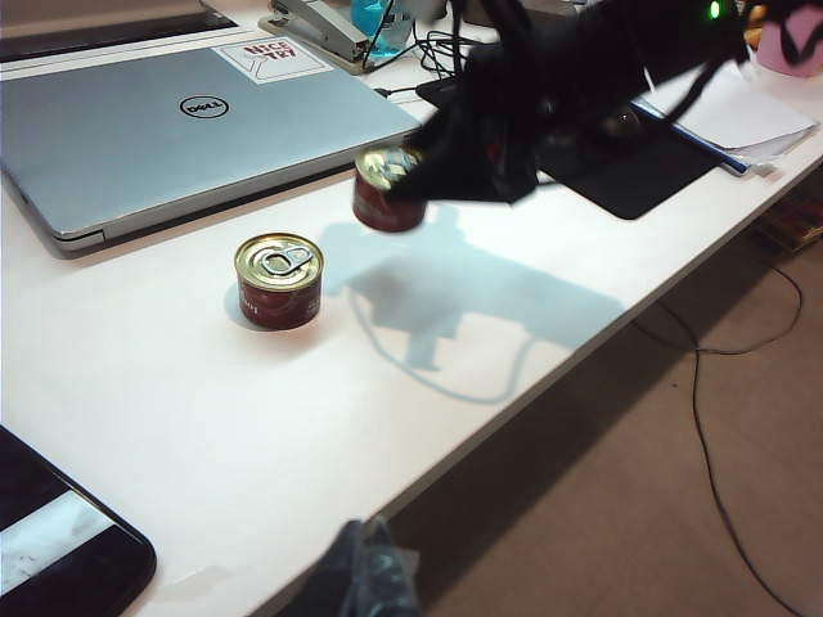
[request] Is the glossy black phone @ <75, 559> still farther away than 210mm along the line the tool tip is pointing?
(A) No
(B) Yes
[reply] A
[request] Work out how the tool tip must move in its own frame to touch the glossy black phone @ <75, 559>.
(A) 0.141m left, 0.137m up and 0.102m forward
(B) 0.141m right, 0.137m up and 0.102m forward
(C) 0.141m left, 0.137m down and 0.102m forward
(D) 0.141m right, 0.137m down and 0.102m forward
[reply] C
